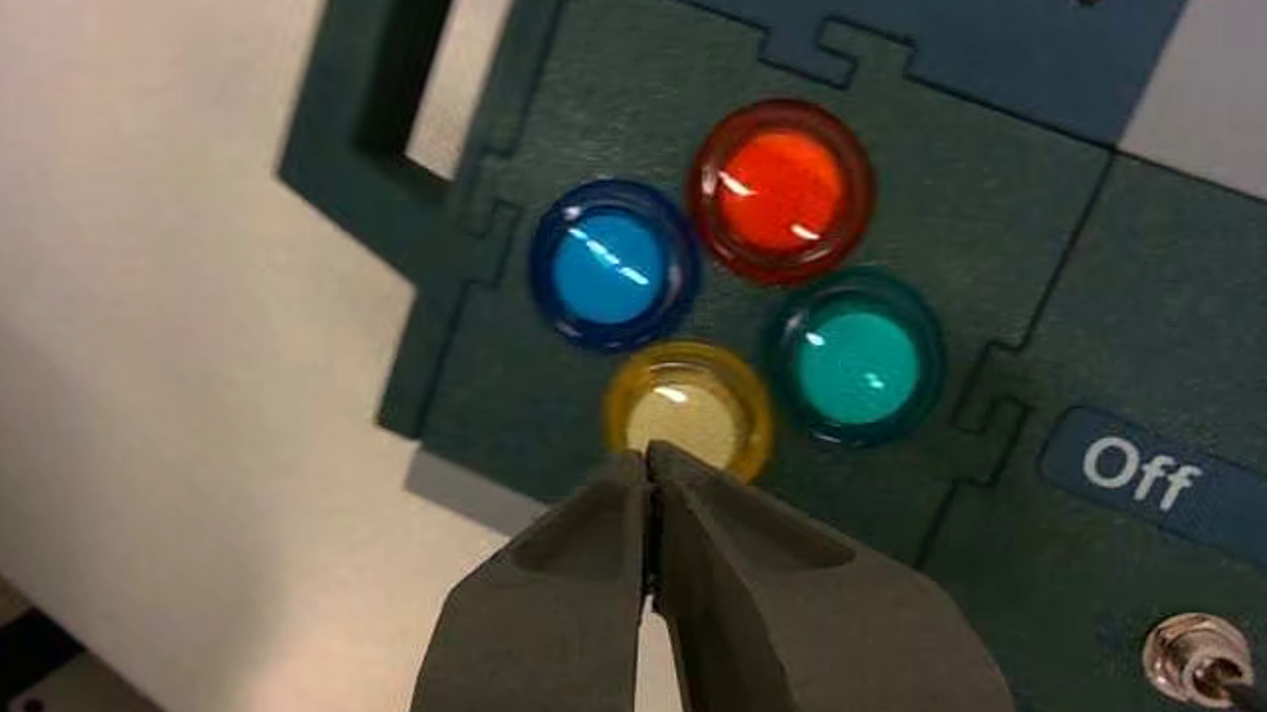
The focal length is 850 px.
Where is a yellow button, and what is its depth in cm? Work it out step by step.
Position in the image: (687, 409)
Endpoints: (609, 386), (773, 425)
Span in the image = √((773 − 609)² + (425 − 386)²) = 169 px
Actual span ≈ 3.2 cm
Depth = focal length × actual span / span in the image = 850 × 3.2 / 169 = 16.1 cm
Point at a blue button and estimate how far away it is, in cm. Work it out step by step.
Position in the image: (611, 262)
Endpoints: (575, 187), (647, 342)
Span in the image = √((647 − 575)² + (342 − 187)²) = 171 px
Actual span ≈ 3.2 cm
Depth = focal length × actual span / span in the image = 850 × 3.2 / 171 = 15.9 cm
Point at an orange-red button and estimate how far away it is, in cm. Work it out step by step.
Position in the image: (778, 189)
Endpoints: (730, 269), (833, 115)
Span in the image = √((833 − 730)² + (269 − 115)²) = 185 px
Actual span ≈ 3.2 cm
Depth = focal length × actual span / span in the image = 850 × 3.2 / 185 = 14.7 cm
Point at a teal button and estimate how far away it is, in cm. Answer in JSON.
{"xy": [855, 359], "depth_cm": 14.7}
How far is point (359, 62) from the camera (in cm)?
16.8
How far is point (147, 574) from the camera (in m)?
0.300
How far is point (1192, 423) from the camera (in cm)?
14.5
